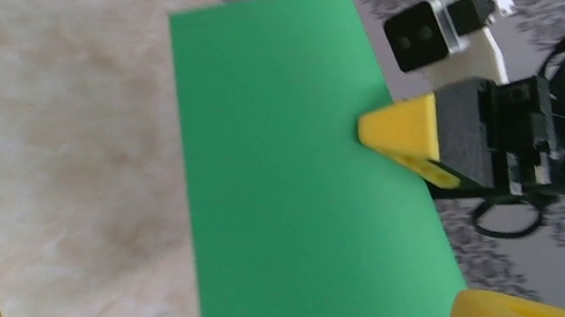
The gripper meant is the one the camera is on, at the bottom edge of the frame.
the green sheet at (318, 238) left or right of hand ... Right
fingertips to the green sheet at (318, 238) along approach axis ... 4.3 inches
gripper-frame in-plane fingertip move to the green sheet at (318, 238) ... 1.8 inches to the right, 2.6 inches down
